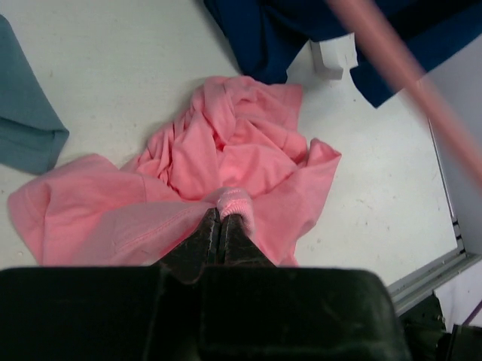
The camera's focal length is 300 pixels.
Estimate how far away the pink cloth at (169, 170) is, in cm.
31.6
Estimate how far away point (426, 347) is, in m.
0.408
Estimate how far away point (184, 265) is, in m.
0.079
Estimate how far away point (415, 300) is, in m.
0.488
